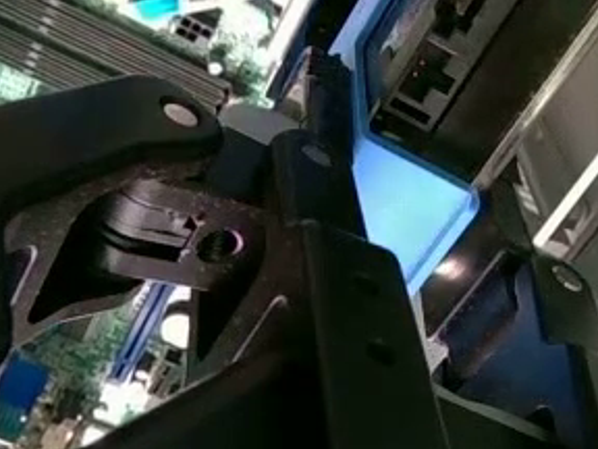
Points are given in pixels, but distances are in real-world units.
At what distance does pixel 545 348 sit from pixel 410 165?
0.043 m

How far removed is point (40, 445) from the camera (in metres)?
0.433

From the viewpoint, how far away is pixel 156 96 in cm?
10.9

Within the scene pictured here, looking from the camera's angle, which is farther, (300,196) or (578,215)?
(578,215)

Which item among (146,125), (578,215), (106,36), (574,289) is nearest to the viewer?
(146,125)

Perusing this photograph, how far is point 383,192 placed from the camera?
0.462 ft

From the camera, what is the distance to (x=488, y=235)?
13.5cm

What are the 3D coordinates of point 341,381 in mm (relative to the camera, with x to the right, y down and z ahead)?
(4, 14, 76)

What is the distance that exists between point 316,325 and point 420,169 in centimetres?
6.2

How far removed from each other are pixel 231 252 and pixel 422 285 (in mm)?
48

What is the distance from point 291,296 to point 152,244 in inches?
0.99

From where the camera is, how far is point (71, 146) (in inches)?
3.63

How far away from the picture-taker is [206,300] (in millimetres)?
114

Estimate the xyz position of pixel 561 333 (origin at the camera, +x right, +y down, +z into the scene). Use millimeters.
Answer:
(36, 15, 110)

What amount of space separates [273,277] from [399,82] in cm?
5.8

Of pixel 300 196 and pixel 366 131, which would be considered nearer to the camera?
pixel 300 196

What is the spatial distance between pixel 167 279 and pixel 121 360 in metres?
0.330

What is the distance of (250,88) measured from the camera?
347mm

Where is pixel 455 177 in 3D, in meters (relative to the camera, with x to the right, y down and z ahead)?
(0.028, -0.008, 0.143)

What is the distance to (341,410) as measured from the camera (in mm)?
73

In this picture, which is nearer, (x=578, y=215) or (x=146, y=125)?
(x=146, y=125)

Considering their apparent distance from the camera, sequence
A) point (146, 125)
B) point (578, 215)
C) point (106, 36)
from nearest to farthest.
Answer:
1. point (146, 125)
2. point (578, 215)
3. point (106, 36)

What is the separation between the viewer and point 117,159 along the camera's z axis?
0.095 metres
